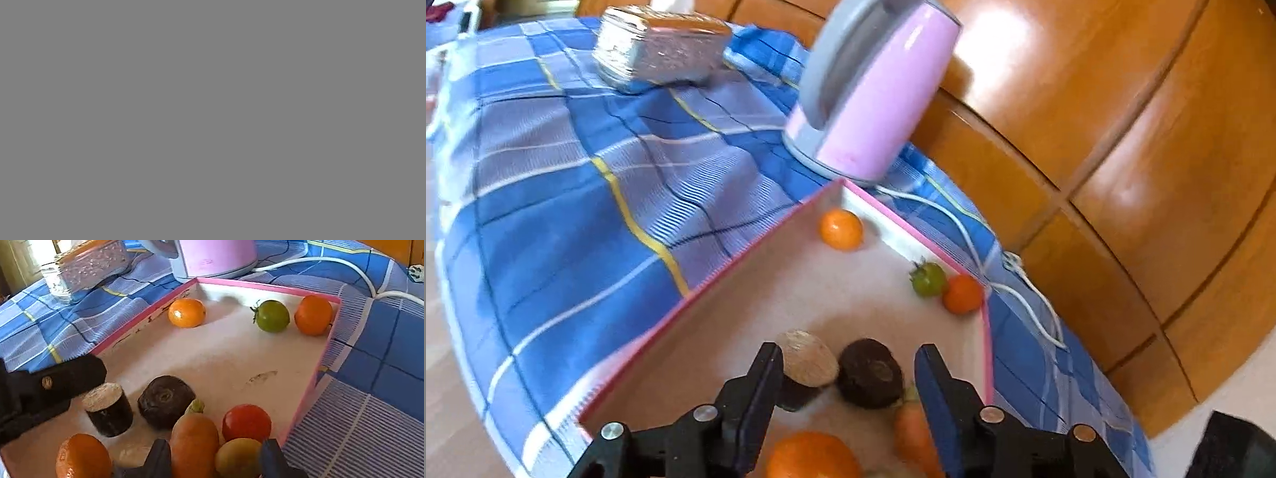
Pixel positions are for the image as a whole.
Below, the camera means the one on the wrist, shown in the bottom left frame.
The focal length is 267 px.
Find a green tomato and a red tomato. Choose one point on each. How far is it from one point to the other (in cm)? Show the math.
Green tomato: at (273, 315), depth ≈ 24.2 cm
Red tomato: at (247, 423), depth ≈ 15.6 cm
Difference in the image plane ≈ 9.1 cm
Depth difference = 24.2 - 15.6 = 8.6 cm
Total distance = sqrt(difference in the image plane^2 + depth difference^2) = sqrt(9.1^2 + 8.6^2) = 12.5 cm
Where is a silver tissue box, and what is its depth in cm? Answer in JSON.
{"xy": [95, 263], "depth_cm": 46.5}
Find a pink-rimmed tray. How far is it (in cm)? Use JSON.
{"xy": [304, 392], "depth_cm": 15.6}
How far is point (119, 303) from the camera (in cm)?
40.1
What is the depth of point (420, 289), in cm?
29.4
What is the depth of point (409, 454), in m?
0.144
